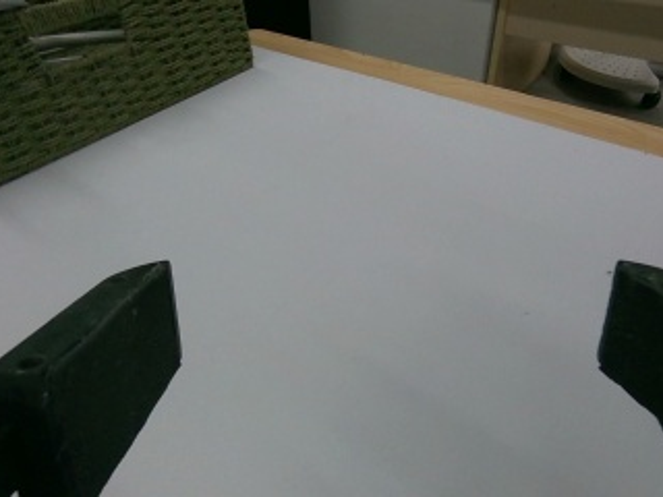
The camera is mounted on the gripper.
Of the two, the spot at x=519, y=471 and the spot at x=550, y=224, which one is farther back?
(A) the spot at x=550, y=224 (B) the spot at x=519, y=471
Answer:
(A)
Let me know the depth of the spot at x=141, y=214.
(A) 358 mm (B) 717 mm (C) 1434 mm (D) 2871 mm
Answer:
(A)
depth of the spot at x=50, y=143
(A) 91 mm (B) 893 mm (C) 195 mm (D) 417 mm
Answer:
(D)
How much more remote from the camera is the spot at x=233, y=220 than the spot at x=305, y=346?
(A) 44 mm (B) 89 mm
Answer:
(B)
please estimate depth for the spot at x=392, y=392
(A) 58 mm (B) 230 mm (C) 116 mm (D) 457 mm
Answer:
(B)
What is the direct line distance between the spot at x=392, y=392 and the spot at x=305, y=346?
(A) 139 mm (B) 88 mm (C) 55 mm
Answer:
(C)
